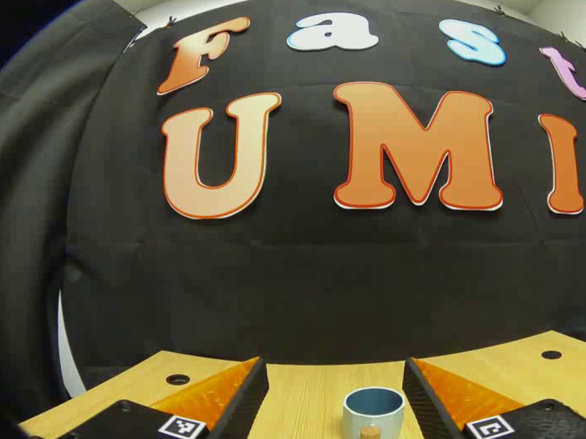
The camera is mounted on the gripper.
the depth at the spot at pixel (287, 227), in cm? ~52.7 cm
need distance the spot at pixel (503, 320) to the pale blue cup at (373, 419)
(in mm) ~467 mm
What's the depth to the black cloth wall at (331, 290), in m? ~0.512 m
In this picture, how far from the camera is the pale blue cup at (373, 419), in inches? ~7.9 in
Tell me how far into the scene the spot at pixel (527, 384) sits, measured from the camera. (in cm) ~22.7 cm
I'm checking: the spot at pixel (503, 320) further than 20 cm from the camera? yes
